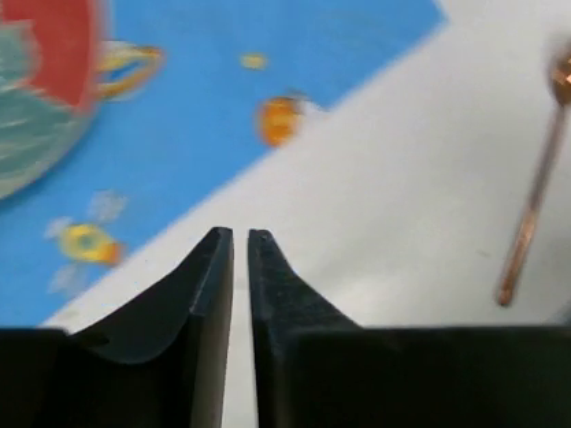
[request] Is the distance from the camera to pixel 270,114 greater than the distance to pixel 538,275? Answer in JSON.
[reply] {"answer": false}
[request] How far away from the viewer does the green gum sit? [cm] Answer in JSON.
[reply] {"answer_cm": null}
[request] Would you say pixel 129,281 lies more than 20 centimeters from where the camera is? Answer in JSON.
[reply] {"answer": true}
[request] distance camera the copper spoon
[cm] Answer in JSON.
[reply] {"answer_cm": 40.3}
